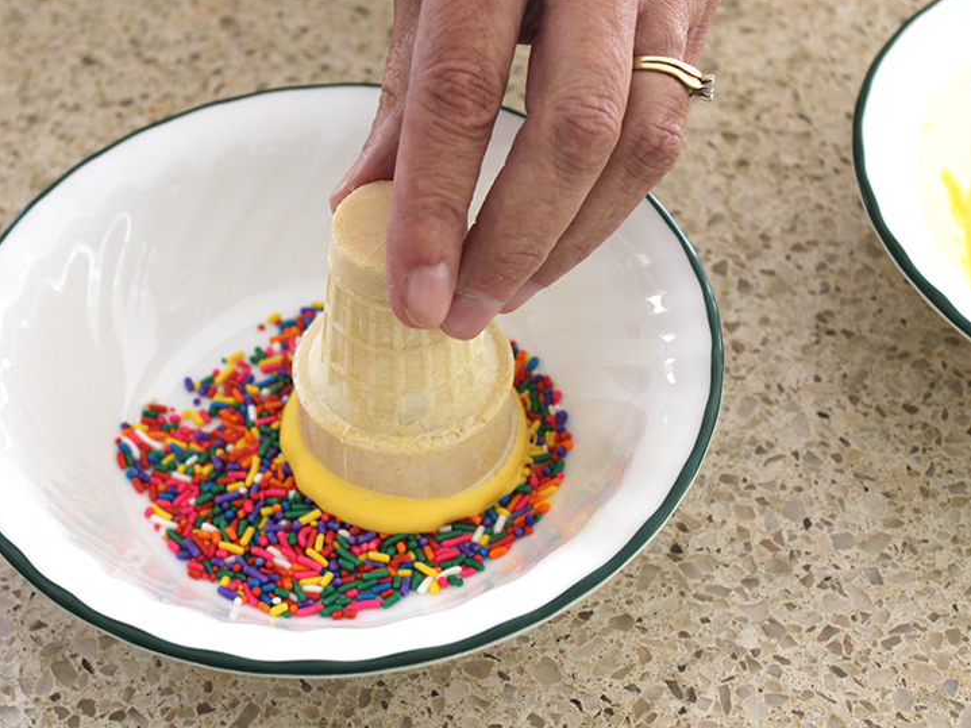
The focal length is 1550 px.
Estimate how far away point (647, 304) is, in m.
0.390
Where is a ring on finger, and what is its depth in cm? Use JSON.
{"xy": [678, 73], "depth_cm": 31.0}
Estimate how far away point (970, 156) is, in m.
0.418
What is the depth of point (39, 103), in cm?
50.8
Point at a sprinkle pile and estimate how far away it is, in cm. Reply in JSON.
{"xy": [285, 527], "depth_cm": 39.1}
